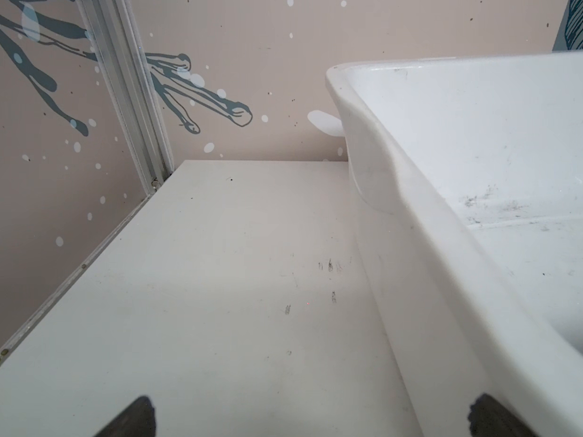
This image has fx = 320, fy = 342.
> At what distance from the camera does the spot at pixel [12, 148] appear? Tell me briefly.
Roughly 32.4 cm from the viewpoint.
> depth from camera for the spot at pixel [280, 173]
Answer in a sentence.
It's 45.5 cm away.
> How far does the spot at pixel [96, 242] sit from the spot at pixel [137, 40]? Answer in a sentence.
I get 25.5 cm.
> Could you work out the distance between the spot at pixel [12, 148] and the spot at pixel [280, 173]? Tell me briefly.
Somewhere around 28.4 cm.
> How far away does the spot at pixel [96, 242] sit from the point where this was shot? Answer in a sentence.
Its depth is about 42.6 cm.
